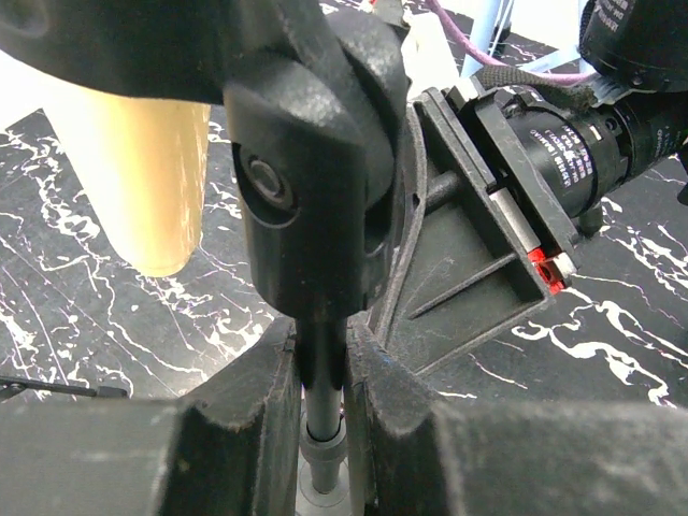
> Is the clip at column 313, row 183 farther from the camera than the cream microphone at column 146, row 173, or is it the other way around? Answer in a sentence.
It would be the cream microphone.
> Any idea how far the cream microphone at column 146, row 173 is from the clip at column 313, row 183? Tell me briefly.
~4.5 centimetres
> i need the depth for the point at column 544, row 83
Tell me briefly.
Around 22.1 centimetres.
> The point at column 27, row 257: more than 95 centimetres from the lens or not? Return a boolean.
False
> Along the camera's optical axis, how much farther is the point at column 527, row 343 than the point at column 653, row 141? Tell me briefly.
About 14.7 centimetres further away.
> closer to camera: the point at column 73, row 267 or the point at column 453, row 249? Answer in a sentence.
That would be the point at column 453, row 249.
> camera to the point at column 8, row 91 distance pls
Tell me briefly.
49.4 centimetres, roughly.
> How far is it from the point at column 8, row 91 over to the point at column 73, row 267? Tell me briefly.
About 25.5 centimetres.
